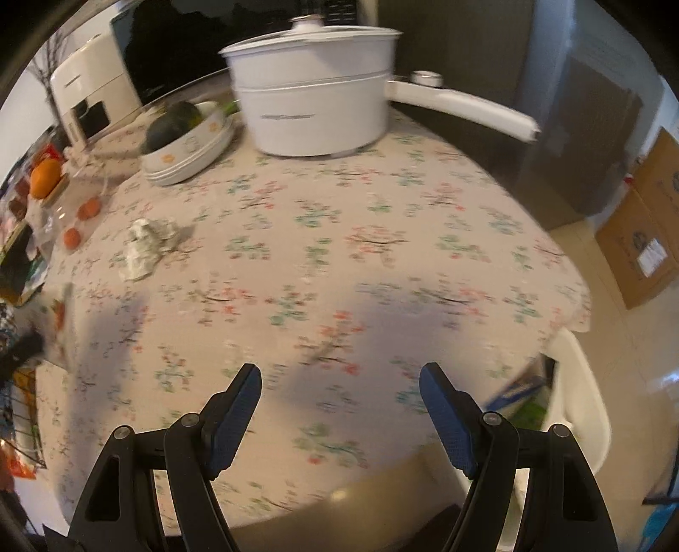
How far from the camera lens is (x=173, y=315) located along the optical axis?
22.0 centimetres

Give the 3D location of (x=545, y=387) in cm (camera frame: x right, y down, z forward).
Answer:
(27.0, 11.7, 25.3)

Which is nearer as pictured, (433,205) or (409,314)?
(409,314)

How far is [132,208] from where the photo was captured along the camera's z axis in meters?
0.311

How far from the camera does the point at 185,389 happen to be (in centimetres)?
18.7

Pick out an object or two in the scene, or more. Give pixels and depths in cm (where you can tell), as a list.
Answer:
- white lidded pot [314,106]: 23.5 cm
- white bin [582,404]
- stacked bowl [187,140]: 26.5 cm

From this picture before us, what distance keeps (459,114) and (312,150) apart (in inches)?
7.86

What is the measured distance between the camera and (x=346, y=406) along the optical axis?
0.581 ft

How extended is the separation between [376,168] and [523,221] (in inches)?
7.79

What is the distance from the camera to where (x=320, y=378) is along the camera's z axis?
7.41 inches

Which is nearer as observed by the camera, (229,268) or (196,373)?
(196,373)

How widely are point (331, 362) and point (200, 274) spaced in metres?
0.161

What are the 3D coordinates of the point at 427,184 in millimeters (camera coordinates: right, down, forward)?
(105, -138, 284)

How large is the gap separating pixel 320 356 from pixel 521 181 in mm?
456

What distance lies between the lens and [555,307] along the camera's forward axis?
200mm

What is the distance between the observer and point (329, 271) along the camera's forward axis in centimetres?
23.1

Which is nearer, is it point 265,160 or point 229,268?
point 229,268

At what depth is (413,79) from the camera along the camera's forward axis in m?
0.237
